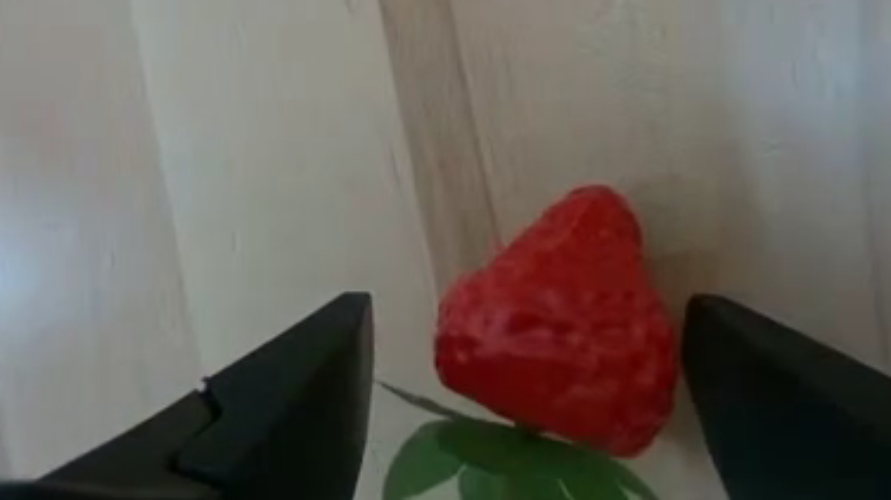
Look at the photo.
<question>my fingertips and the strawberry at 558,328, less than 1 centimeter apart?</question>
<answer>Nope</answer>
